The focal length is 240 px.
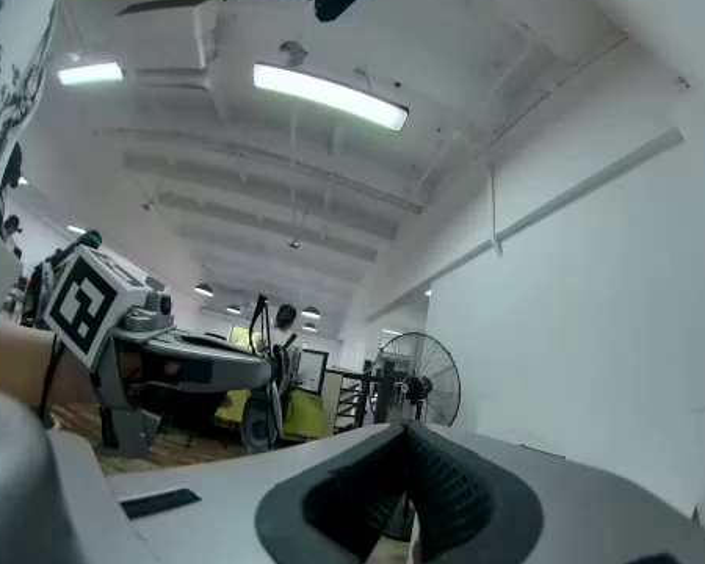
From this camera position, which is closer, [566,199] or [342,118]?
[566,199]

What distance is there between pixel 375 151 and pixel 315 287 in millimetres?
3803

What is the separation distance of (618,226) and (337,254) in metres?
4.990

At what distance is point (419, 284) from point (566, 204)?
1884 mm

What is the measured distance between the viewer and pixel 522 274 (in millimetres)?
1248

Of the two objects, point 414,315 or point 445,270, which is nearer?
point 445,270

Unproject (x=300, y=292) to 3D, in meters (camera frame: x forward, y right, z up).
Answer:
(6.246, -1.368, -0.256)

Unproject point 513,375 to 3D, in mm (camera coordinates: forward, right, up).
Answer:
(1081, 901, -534)

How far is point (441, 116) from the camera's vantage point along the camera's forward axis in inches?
82.94

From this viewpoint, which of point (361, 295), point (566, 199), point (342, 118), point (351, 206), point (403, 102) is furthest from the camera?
point (361, 295)

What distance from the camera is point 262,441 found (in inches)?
68.41

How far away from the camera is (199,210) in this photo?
183.15 inches

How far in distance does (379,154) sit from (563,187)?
2.341 m

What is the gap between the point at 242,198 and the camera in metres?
4.408

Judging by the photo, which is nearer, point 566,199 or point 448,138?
point 566,199

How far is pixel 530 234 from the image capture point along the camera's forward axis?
1.262m

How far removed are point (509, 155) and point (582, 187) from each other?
917mm

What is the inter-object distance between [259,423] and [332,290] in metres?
4.284

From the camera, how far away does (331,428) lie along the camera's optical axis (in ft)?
8.933

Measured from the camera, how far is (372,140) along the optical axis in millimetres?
2728

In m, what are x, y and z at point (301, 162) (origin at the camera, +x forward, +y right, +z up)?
(3.194, -0.746, 1.656)

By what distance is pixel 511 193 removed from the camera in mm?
1498

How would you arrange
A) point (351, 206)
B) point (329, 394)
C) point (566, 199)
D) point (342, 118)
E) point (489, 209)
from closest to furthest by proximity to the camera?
1. point (566, 199)
2. point (489, 209)
3. point (342, 118)
4. point (329, 394)
5. point (351, 206)
